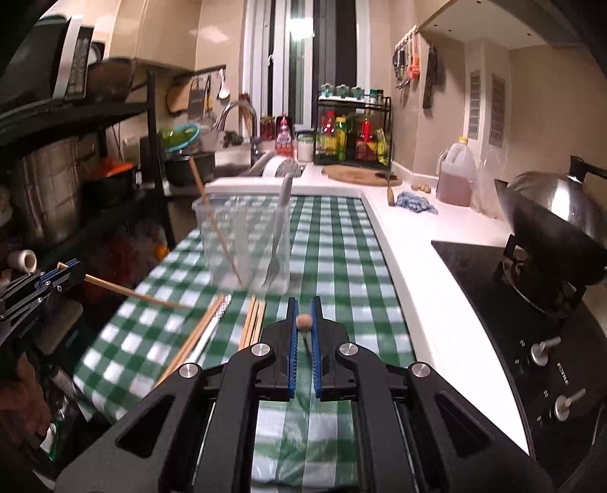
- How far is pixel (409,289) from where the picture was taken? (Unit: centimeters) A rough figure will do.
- About 31 cm
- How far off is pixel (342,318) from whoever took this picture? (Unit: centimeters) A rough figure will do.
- About 34 cm
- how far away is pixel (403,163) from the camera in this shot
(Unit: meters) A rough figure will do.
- About 0.94 m
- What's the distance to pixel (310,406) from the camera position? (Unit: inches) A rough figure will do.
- About 9 in
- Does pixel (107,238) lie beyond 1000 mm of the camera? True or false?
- False
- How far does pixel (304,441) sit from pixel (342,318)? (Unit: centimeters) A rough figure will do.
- About 19 cm
